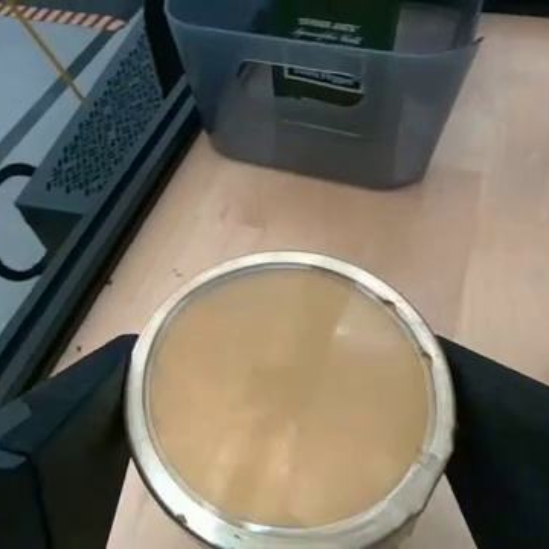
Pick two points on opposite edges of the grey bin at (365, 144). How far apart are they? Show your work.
True size ≈ 12.2 cm
Edge pixels: (194, 94), (456, 94)
Size in pixels = 456 - 194 = 262 px
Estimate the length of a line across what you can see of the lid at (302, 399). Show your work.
True size ≈ 5.6 cm
Edge pixels: (127, 399), (452, 399)
Size in pixels = 452 - 127 = 325 px
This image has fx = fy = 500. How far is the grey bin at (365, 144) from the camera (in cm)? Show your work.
Distance from the camera = focal length * true size / size in pixels = 500 * 12.2 / 262 = 23.3 cm
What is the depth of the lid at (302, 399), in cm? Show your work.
Distance from the camera = focal length * true size / size in pixels = 500 * 5.6 / 325 = 8.6 cm
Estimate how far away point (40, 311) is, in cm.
21.7
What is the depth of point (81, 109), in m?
0.77
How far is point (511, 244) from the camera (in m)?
0.23
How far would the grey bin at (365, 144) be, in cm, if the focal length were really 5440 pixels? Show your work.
Distance from the camera = focal length * true size / size in pixels = 5440 * 12.2 / 262 = 253.3 cm
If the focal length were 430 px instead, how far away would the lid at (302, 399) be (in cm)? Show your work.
Distance from the camera = focal length * true size / size in pixels = 430 * 5.6 / 325 = 7.4 cm
